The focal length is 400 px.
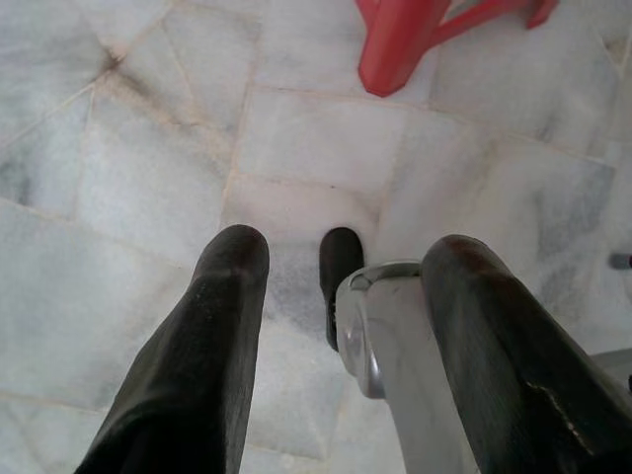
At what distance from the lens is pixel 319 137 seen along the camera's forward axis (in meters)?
0.646

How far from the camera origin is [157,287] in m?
0.636

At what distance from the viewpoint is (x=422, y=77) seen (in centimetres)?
65.5

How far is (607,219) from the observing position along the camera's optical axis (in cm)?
66.9

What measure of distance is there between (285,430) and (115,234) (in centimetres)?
41.6

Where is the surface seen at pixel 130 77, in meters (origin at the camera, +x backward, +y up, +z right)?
(-0.640, 0.260, -0.303)

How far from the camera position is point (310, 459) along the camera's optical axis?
0.645 metres

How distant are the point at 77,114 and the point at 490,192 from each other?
2.239 ft

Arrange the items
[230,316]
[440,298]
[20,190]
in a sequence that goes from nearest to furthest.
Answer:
[230,316] → [440,298] → [20,190]

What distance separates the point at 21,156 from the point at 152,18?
0.307 m

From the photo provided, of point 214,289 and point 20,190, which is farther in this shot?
point 20,190

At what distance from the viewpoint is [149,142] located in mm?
639

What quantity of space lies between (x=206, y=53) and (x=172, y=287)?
381 mm

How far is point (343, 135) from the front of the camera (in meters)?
0.647

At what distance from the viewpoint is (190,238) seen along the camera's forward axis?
637mm

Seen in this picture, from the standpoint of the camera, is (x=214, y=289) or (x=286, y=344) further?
(x=286, y=344)

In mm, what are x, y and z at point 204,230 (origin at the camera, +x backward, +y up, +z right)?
(-638, 13, -182)

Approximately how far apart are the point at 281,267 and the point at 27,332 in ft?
1.378

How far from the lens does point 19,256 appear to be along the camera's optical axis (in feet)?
2.081

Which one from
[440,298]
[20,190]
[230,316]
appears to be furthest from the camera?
[20,190]

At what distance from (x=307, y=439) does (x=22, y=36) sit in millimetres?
798

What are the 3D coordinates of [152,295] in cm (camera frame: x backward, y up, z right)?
(-63.6, -9.1, -26.5)
